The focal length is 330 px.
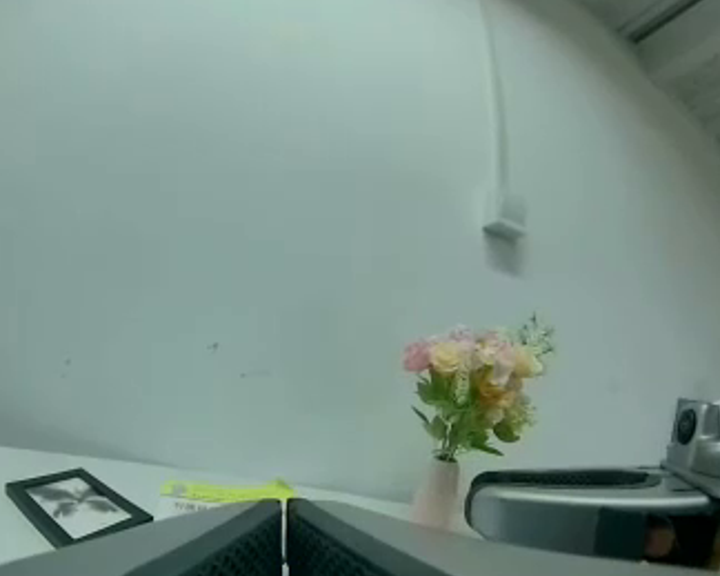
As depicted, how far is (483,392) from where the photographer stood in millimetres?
360

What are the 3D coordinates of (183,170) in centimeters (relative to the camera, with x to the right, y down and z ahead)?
(-29.5, -21.5, 52.4)

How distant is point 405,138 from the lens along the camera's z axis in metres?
0.688

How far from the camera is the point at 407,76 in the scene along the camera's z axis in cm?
72.0

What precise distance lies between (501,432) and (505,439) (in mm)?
15

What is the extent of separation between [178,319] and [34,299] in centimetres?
26.7

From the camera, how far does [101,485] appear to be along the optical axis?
1.005 feet

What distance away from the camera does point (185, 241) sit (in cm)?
51.0

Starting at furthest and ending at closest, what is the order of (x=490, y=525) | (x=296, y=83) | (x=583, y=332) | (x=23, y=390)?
(x=583, y=332) > (x=296, y=83) > (x=23, y=390) > (x=490, y=525)

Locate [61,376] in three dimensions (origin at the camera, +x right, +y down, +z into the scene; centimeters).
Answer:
(-49.0, 13.5, 40.4)

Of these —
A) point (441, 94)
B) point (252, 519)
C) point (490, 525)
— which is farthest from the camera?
point (441, 94)

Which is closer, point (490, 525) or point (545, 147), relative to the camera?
point (490, 525)

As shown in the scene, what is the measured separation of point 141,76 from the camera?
51.7 centimetres

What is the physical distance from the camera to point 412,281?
0.648 m

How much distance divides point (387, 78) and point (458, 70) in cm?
21.7

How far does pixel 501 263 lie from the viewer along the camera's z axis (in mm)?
736

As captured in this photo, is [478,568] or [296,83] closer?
[478,568]

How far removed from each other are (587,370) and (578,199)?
0.451 meters

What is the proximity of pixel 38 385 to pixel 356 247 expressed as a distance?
0.616 m

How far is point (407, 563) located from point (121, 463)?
56.1 cm

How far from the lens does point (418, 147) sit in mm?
696

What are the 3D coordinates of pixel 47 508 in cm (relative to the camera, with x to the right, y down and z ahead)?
(-34.2, 24.1, 22.1)

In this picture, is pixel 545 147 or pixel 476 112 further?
pixel 545 147
